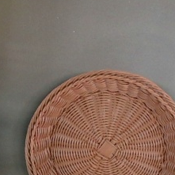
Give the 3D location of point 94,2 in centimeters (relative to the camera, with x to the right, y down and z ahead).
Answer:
(1.3, -15.2, 58.0)

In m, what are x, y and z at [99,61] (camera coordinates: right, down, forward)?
(0.022, -0.047, 0.582)

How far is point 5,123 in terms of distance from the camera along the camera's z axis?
59.6cm

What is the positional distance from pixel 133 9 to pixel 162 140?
24.5 centimetres

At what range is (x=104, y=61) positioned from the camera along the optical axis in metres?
0.581

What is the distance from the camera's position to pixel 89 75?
1.777ft

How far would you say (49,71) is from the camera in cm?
58.8

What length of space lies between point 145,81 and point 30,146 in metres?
0.232

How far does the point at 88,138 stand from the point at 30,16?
0.820 ft

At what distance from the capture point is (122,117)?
1.873 ft

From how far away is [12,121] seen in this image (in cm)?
59.5

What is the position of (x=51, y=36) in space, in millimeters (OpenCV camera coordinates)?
(-67, -93, 586)

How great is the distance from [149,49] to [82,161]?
244 mm

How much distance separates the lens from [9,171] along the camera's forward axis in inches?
23.59

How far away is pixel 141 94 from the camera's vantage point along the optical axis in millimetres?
551

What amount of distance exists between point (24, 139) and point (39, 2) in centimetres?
25.7

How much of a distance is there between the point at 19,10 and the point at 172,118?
338 mm

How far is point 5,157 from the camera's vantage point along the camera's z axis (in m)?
0.599
